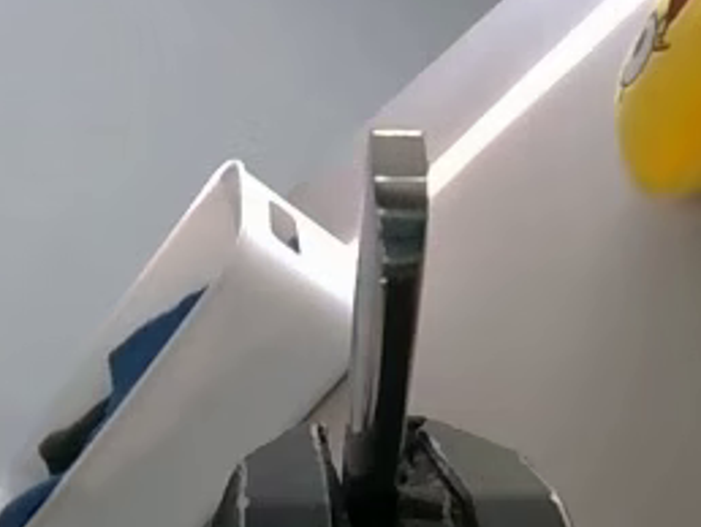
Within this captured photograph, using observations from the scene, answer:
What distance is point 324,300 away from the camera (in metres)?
0.454

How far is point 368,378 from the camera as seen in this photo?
0.075 meters

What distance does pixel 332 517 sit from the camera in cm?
7.4

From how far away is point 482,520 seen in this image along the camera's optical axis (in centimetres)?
7.3

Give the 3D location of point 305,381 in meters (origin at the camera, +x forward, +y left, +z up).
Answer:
(0.465, 0.020, -0.051)

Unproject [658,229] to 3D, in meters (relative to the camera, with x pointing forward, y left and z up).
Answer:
(0.370, -0.101, 0.011)

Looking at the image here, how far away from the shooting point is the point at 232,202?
1.820 feet

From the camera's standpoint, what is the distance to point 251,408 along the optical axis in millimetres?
469

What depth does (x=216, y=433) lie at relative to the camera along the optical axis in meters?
0.476

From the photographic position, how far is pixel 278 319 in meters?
0.446

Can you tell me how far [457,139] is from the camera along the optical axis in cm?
59.8

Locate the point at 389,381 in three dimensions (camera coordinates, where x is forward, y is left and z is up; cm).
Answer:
(7.3, -0.3, -0.8)
